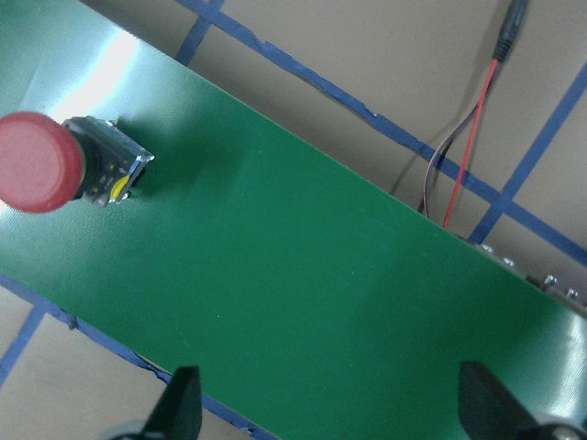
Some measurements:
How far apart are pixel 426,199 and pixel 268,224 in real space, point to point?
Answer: 12.5 cm.
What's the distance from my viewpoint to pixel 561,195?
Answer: 29.2 cm.
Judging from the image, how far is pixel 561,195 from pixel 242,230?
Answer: 22.2 cm.
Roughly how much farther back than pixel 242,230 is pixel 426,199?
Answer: 6.6 cm.
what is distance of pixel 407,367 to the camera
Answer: 23.5 cm.
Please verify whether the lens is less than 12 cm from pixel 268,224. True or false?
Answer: False.
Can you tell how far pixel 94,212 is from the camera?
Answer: 22.7 cm.
